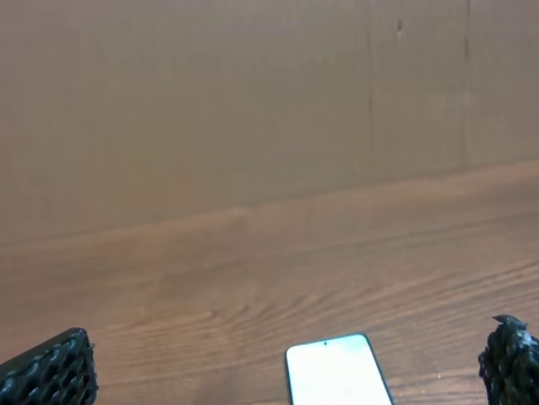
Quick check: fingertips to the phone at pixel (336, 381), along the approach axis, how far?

Something like 0.145 m.

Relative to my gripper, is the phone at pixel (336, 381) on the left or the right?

The answer is right.

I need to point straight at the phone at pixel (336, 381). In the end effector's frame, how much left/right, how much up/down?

The gripper should go 0.047 m to the right and 0.183 m down.

